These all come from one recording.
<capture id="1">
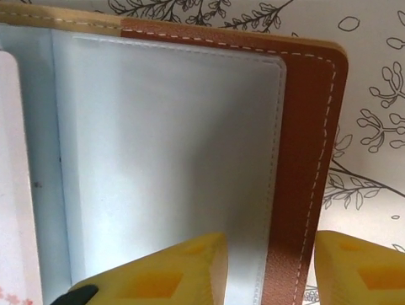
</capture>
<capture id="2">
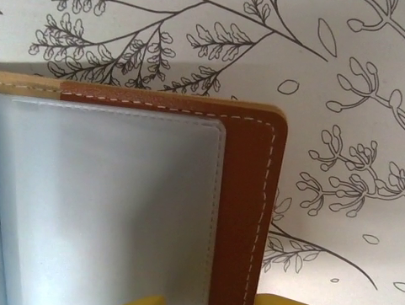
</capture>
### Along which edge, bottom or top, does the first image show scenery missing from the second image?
Bottom

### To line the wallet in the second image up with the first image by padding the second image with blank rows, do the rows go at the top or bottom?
Bottom

